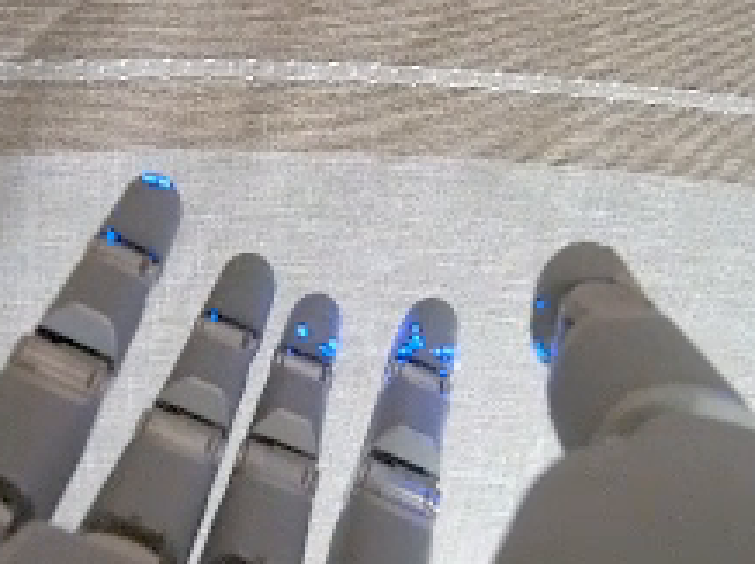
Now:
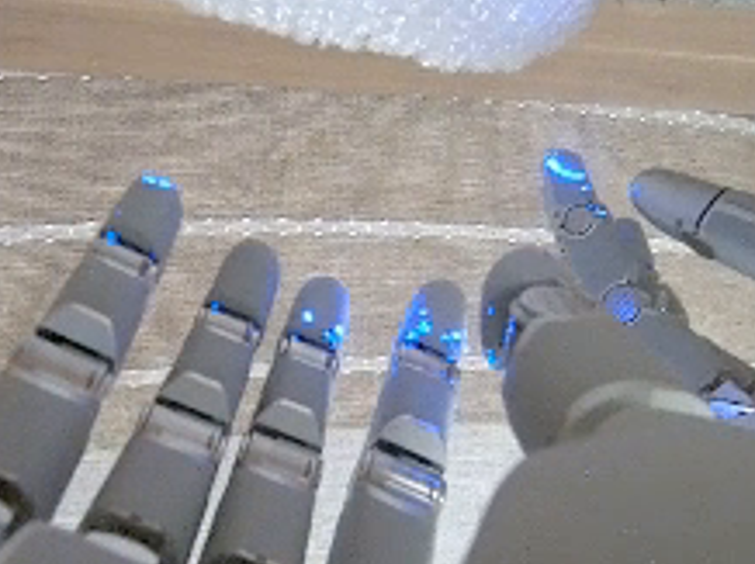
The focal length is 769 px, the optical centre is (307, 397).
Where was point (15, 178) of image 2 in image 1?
out of view
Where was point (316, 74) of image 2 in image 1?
out of view
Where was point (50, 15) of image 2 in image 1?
out of view
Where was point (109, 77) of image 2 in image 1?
out of view
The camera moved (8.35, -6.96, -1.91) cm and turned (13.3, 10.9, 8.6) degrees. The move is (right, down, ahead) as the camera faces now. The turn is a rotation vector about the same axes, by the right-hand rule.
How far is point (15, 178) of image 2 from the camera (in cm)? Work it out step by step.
Same point in image 1: out of view, so can't triangulate
Depth by eye ~ 56.5 cm
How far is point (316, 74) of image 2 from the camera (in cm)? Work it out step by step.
Same point in image 1: out of view, so can't triangulate
Depth by eye ~ 55.1 cm
